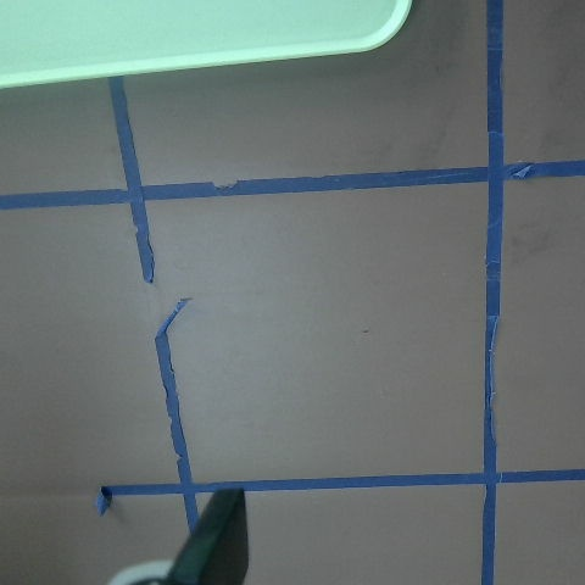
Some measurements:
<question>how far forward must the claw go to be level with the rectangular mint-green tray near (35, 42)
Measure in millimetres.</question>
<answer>212</answer>
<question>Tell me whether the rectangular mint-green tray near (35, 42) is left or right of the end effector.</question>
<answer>left</answer>
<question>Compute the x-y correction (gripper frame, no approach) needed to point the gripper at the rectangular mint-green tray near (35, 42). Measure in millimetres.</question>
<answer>left 226; up 195</answer>
